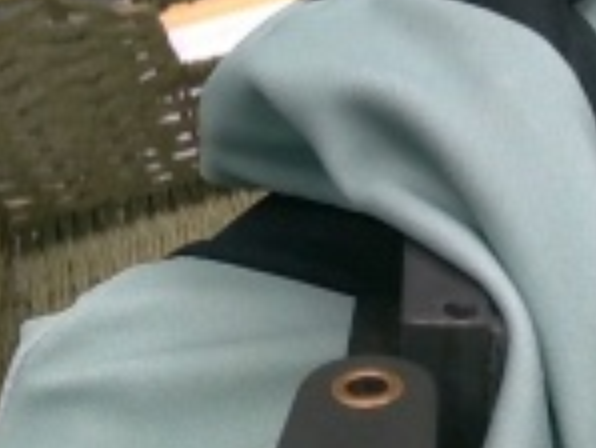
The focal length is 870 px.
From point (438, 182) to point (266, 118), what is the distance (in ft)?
0.11

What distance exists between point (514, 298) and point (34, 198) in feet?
0.92

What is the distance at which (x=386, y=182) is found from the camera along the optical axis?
9.9cm

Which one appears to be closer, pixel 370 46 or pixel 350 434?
pixel 350 434

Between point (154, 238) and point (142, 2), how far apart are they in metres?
0.10

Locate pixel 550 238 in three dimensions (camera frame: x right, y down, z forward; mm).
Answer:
(26, 1, 88)

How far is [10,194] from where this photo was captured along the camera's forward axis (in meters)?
0.34

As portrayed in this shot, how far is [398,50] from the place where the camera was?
0.352ft

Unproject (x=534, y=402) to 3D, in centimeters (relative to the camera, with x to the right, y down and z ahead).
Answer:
(2.2, 1.7, 8.0)

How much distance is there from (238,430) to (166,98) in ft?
0.72

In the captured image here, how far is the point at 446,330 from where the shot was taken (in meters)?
0.08

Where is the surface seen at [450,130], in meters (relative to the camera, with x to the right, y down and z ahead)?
(0.017, -0.010, 0.095)

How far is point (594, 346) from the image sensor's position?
82 millimetres

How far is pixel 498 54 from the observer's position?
0.344ft

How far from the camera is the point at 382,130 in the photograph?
10.1 cm

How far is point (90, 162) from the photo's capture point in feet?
1.08

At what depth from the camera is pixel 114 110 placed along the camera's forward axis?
311mm

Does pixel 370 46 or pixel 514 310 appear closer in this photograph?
pixel 514 310

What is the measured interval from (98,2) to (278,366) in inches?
7.70
